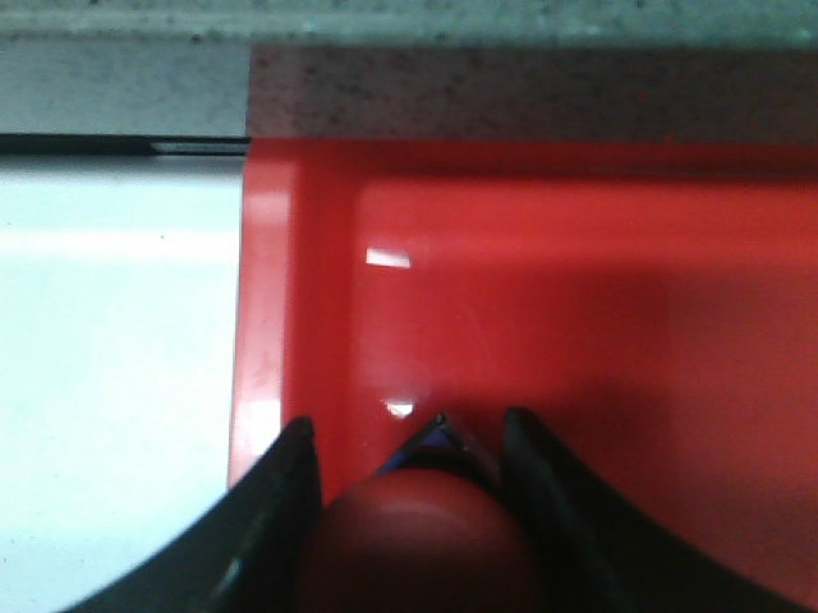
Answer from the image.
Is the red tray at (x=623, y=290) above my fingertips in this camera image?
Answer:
Yes.
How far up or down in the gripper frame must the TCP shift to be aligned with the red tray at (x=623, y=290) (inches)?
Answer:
0.4 inches up.
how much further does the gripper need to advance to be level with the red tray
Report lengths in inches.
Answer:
2.6 inches.
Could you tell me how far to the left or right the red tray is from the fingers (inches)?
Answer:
2.2 inches to the right.
